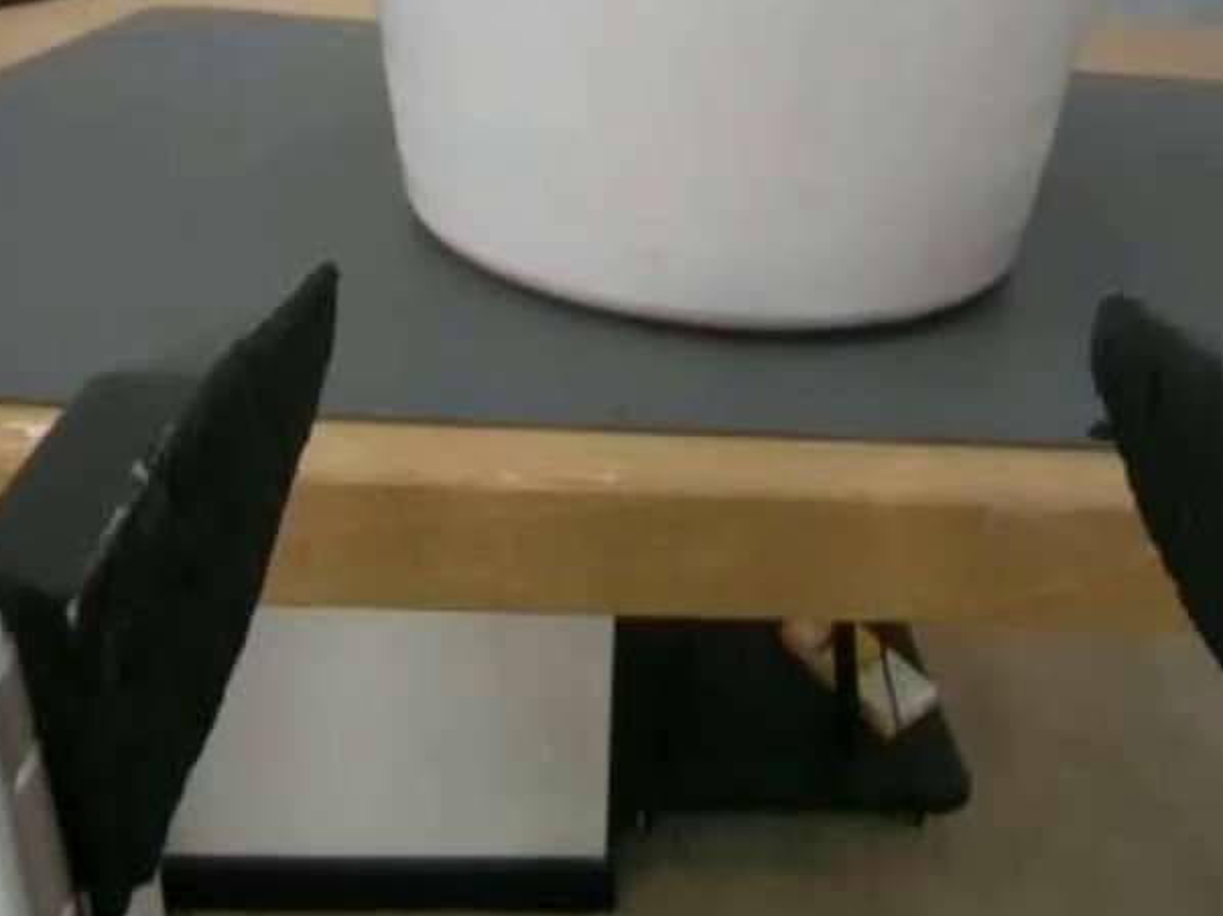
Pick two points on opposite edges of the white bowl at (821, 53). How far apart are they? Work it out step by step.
Physical size ≈ 18.1 cm
Edges: (381, 37), (1075, 63)
Size in pixels = √((1075 - 381)² + (63 - 37)²) = 694 px
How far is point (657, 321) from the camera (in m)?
0.25
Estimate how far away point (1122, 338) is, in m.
0.12
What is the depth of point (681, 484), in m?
0.20
